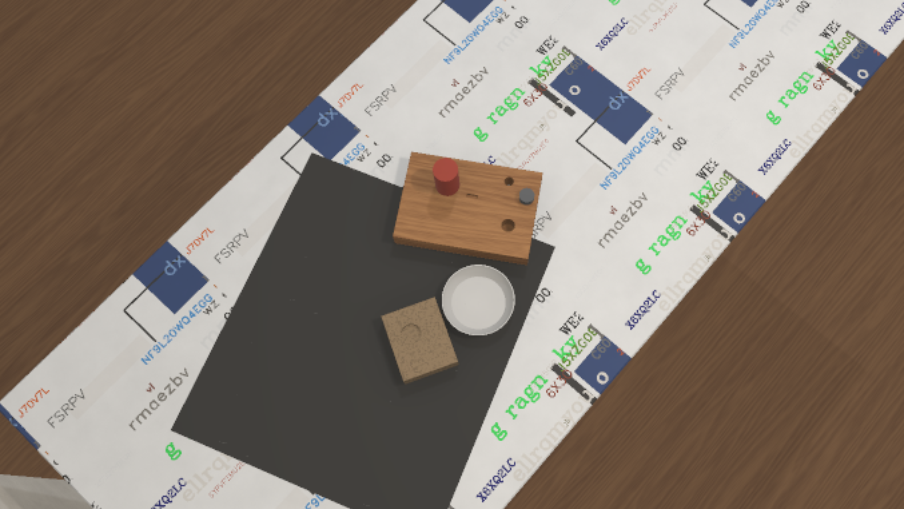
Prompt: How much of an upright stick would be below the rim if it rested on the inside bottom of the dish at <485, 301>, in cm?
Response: Roughly 1.5 centimetres.

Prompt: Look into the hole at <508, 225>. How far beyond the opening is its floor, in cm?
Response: Roughly 1.9 centimetres.

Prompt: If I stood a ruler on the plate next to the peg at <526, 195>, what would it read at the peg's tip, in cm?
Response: Roughly 1.0 centimetres.

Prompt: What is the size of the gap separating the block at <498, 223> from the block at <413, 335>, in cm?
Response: Roughly 6.6 centimetres.

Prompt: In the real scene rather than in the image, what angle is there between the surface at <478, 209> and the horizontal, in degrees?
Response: Roughly 0°.

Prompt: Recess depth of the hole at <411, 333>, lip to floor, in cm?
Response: Roughly 0.4 centimetres.

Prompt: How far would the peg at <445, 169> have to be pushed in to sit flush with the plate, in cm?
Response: Roughly 4.9 centimetres.

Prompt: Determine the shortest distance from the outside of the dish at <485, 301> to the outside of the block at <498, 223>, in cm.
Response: Roughly 1.4 centimetres.

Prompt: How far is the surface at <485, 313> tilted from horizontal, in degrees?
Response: Roughly 0°.

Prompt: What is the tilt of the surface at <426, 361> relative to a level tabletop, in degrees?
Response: Roughly 0°.

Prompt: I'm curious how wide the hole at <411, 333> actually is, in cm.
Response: Roughly 2.5 centimetres.

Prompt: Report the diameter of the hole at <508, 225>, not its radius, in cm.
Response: Roughly 1.8 centimetres.

